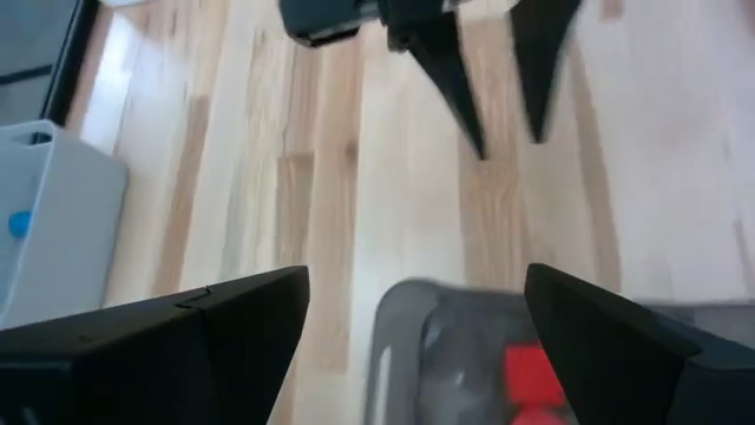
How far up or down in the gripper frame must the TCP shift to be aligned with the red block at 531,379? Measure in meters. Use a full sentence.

The TCP, moving up or down in the gripper's own frame to center on the red block at 531,379, needs to go 0.118 m down.

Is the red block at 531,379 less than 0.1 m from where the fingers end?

no

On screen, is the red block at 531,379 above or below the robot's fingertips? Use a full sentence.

In the picture, the red block at 531,379 is below the robot's fingertips.

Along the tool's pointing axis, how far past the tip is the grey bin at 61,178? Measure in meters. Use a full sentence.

Projected onto the approach axis, the distance from the fingertips to the grey bin at 61,178 comes to 0.242 m.

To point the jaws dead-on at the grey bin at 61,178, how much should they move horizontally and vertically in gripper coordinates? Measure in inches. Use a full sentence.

To line the gripper up with the grey bin at 61,178 in its own frame, it should move 12.0 in to the left and 1.2 in down.

